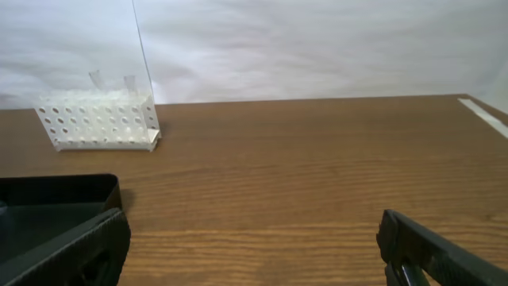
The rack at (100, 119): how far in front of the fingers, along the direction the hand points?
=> About 297 mm, forward only.
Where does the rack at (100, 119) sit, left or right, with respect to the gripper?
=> My answer: left.
